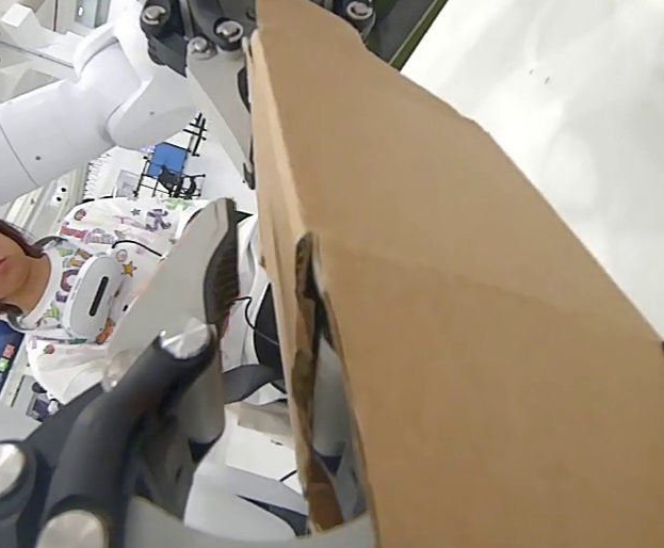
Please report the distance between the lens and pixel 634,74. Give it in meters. 0.281 meters
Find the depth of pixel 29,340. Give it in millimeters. 914 millimeters
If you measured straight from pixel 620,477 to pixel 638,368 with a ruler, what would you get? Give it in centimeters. 2.4 centimeters
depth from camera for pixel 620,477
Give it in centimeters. 7.7 centimeters
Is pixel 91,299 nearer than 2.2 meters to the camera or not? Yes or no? Yes
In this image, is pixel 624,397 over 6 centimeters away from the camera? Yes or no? Yes
